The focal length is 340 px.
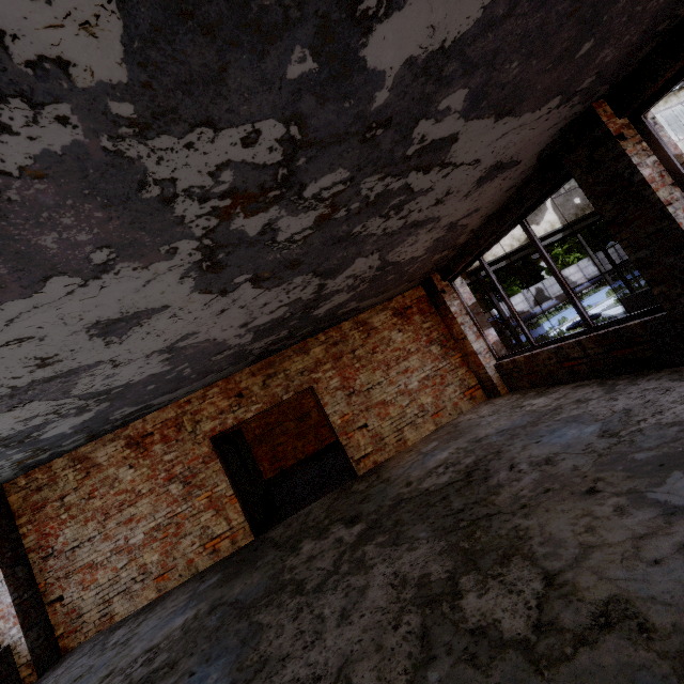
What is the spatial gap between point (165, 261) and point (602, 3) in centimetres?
362

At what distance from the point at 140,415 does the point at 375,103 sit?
6893mm

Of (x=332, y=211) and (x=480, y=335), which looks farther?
(x=480, y=335)

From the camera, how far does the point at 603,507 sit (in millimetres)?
2605

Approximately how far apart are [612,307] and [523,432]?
20.3 meters

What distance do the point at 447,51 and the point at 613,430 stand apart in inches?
152

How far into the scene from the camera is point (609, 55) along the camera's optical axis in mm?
3037

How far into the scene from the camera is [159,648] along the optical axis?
13.9 feet

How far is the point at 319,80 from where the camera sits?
1.84 m

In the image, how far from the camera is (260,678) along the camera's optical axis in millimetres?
2738

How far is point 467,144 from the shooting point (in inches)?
129

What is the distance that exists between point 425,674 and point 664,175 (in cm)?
506

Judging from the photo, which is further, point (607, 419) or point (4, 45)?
point (607, 419)

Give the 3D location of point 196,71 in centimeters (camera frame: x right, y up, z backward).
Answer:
(-64, 119, -150)

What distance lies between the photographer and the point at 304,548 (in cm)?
494

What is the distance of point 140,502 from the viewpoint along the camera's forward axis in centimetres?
668

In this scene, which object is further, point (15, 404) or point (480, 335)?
point (480, 335)

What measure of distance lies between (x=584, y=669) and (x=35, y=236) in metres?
3.54

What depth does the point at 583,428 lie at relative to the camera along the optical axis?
13.4ft

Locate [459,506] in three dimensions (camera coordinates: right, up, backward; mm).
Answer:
(1297, -1819, -3791)

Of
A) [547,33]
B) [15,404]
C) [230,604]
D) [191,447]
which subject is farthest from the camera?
[191,447]

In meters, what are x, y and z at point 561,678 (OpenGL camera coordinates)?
(1.05, -1.60, -1.63)

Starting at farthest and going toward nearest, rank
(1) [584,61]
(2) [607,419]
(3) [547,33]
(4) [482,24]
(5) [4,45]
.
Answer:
(2) [607,419]
(1) [584,61]
(3) [547,33]
(4) [482,24]
(5) [4,45]
